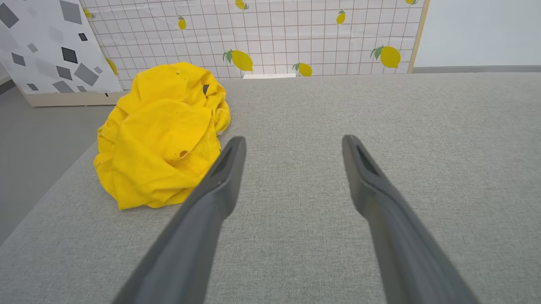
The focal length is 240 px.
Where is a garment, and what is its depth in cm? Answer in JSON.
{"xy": [158, 141], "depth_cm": 26.8}
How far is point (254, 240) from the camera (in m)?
0.22
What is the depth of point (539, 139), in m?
0.29
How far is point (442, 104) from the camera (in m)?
0.36
